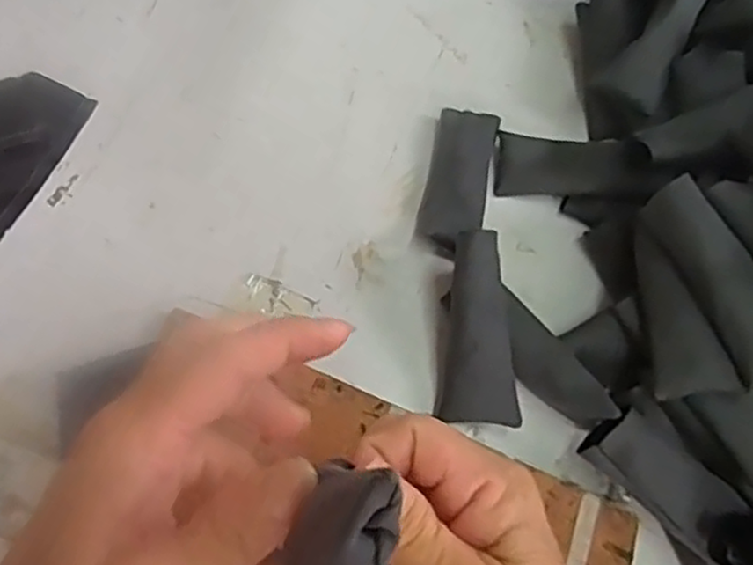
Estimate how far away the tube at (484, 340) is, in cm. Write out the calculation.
Edges: (479, 229), (479, 423)
Physical size ≈ 10.7 cm
Size in pixels = 423 − 229 = 194 px
Focal length ≈ 700 px
Depth = focal length × physical size ÷ size in pixels = 700 × 10.7 ÷ 194 = 38.6 cm
